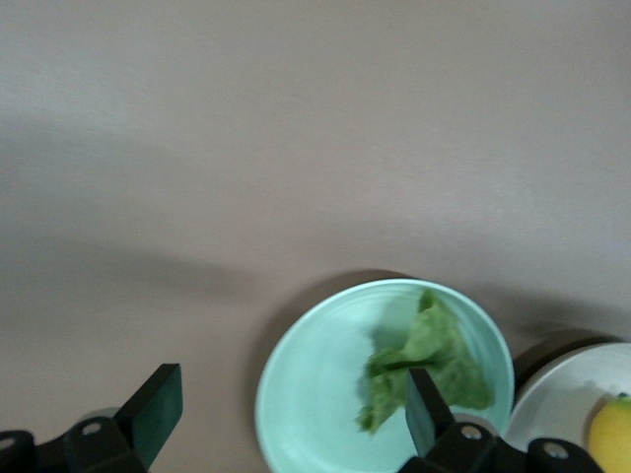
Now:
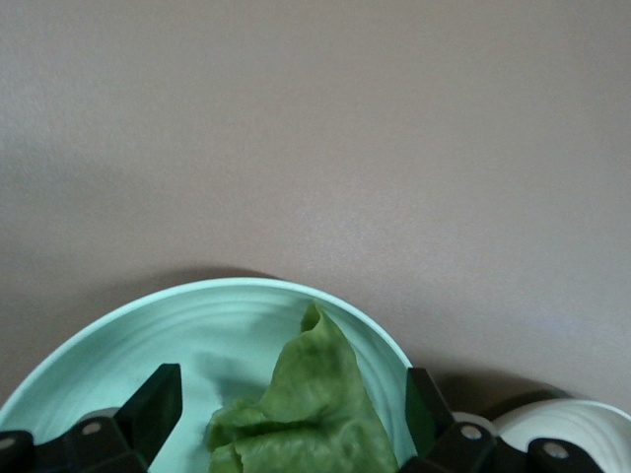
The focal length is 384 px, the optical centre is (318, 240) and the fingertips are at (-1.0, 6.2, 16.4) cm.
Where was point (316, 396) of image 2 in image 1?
[433, 346]
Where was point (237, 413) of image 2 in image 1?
[384, 356]
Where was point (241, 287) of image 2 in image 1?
[382, 285]
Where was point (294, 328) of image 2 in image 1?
[415, 304]
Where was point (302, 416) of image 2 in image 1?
[424, 357]
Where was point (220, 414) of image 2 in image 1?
[373, 357]
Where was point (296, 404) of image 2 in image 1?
[421, 351]
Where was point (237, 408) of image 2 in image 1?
[383, 354]
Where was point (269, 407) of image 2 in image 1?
[405, 353]
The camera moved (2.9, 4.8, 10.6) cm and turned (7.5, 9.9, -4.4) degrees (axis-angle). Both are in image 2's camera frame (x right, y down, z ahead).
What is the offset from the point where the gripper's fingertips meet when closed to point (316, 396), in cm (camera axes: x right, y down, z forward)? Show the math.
In image 1: (433, 346)
Lens distortion: small
Corrected for the turn = (433, 346) rotated by (-7.5, -9.9, 4.4) degrees = (357, 404)
Shift in x = 357 - 316 = 41 px
Pixels from centre = 357 - 318 = 39 px
Depth = (focal length * move right - pixels from centre * move ahead) / shift = (384 * 2.9 - 39 * 10.6) / 41 = (1113.6 - 413.4) / 41 = 700.2 / 41 = 17.1 cm
Right of the camera = (x - centre x) * depth / focal length = (316 - 318) * 17.1 / 384 = -0.1 cm
Down from the camera = (y - centre y) * depth / focal length = (396 - 240) * 17.1 / 384 = 6.9 cm
Offset = (right, down, depth) - fingertips = (-0.1, 6.9, 17.1) - (-1.0, 6.2, 16.4) = (0.9, 0.7, 0.7) cm
If I closed now, would that point be between the fingertips? maybe
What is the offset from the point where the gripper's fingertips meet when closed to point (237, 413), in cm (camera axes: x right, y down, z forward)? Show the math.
In image 1: (384, 356)
Lens distortion: small
Corrected for the turn = (384, 356) rotated by (-7.5, -9.9, 4.4) degrees = (307, 414)
Shift in x = 307 - 237 = 70 px
Pixels from centre = 307 - 318 = -11 px
Depth = (focal length * move right - pixels from centre * move ahead) / shift = (384 * 2.9 - (-11) * 10.6) / 70 = (1113.6 - (-116.6)) / 70 = 1230.2 / 70 = 17.6 cm
Right of the camera = (x - centre x) * depth / focal length = (237 - 318) * 17.6 / 384 = -3.7 cm
Down from the camera = (y - centre y) * depth / focal length = (413 - 240) * 17.6 / 384 = 7.9 cm
Offset = (right, down, depth) - fingertips = (-3.7, 7.9, 17.6) - (-1.0, 6.2, 16.4) = (-2.7, 1.7, 1.2) cm
If I closed now, would that point be between the fingertips? no
